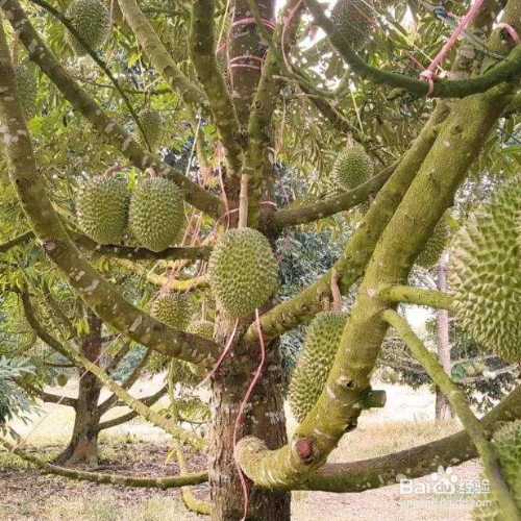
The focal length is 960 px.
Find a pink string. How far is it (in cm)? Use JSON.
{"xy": [222, 355], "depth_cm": 280.3}
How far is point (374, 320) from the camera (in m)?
1.901
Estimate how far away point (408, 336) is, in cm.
180.6
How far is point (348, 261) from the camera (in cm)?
238.8
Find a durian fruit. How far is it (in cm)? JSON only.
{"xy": [315, 362], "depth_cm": 234.3}
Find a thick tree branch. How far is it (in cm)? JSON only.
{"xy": [355, 244], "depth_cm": 235.6}
